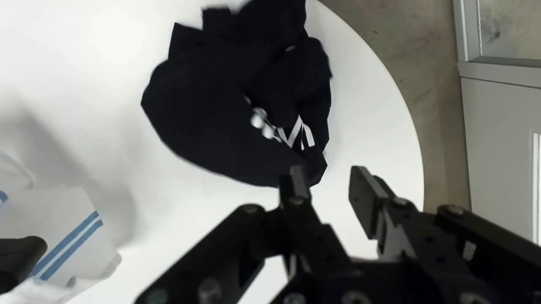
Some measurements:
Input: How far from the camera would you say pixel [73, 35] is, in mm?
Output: 405 mm.
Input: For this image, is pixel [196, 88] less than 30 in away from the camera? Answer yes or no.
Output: Yes.
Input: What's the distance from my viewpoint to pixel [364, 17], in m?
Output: That's 1.091 m.
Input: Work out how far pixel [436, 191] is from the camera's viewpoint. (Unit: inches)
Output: I'd estimate 52.3 in.
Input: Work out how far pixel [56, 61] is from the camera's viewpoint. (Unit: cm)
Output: Roughly 41.2 cm from the viewpoint.
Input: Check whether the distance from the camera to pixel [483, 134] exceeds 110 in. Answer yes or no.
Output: No.
